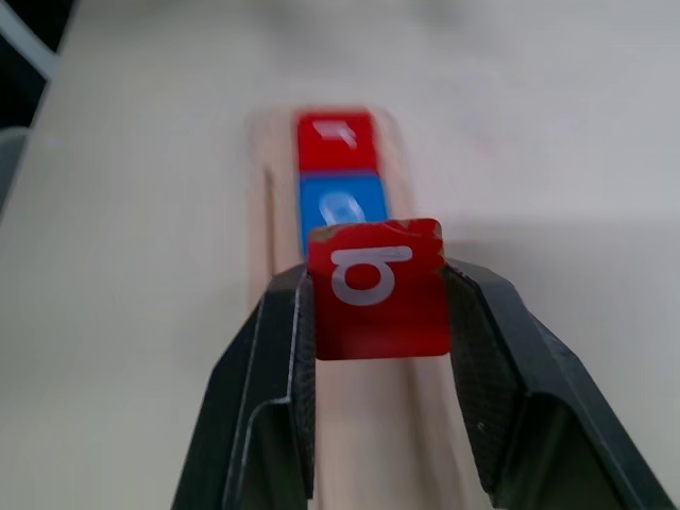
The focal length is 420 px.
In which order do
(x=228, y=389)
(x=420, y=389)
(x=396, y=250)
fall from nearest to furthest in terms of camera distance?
(x=228, y=389) < (x=396, y=250) < (x=420, y=389)

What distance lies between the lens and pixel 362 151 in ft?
0.515

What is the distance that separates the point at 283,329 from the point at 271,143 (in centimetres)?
10.9

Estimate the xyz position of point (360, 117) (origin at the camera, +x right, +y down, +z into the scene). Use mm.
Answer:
(10, -54, 164)

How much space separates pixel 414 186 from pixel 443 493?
0.344 ft

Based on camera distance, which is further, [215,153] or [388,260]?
[215,153]

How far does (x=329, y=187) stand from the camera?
14.8 cm

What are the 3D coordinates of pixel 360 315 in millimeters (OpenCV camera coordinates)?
(6, 13, 94)

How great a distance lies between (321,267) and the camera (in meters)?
0.095

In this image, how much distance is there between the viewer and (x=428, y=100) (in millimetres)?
183

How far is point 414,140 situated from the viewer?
0.173 meters

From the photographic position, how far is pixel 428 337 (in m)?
0.094

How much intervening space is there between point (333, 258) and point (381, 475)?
0.066 metres

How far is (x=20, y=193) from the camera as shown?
154 mm

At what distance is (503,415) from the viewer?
6.2 cm

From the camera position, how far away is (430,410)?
0.126m

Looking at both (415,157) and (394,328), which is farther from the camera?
(415,157)

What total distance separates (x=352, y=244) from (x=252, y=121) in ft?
0.315

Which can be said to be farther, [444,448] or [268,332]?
[444,448]

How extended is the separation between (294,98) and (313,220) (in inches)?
2.53

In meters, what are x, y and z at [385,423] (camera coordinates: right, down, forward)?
(0.015, 0.049, 0.122)

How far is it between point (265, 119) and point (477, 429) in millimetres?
137

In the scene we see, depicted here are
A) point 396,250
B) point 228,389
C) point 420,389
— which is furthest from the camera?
point 420,389
